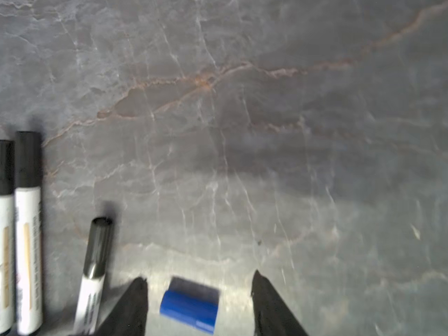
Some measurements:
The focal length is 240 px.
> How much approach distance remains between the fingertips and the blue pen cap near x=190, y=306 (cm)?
Approximately 3.0 cm.
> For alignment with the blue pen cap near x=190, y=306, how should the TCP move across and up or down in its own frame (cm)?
Just 0.5 cm left and 5.7 cm down.
